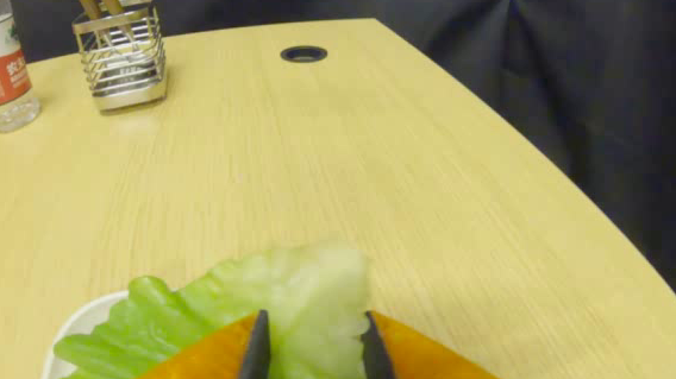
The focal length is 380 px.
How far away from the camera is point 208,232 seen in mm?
214

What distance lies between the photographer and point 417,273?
0.191 metres

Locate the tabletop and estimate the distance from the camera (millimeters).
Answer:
[294,170], 263 millimeters

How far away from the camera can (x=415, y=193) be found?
0.244 metres

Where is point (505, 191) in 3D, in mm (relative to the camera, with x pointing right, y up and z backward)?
(113, -4, -244)

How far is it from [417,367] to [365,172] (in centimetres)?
17.5

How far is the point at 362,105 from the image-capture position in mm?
339

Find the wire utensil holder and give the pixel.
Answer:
(119,52)

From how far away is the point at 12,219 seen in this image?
0.205 meters

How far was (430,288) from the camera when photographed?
0.603 feet

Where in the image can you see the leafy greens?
[282,335]

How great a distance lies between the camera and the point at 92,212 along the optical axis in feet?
0.722

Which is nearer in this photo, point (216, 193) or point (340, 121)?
point (216, 193)

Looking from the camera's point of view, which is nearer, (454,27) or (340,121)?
(340,121)

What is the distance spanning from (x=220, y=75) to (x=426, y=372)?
1.269 ft

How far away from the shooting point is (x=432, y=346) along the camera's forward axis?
0.384ft

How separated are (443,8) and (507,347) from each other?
2.461 feet

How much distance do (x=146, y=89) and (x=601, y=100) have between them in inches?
26.69

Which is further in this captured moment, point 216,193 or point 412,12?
point 412,12

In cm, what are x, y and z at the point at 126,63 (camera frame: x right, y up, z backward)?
(-20.7, 13.6, -31.4)
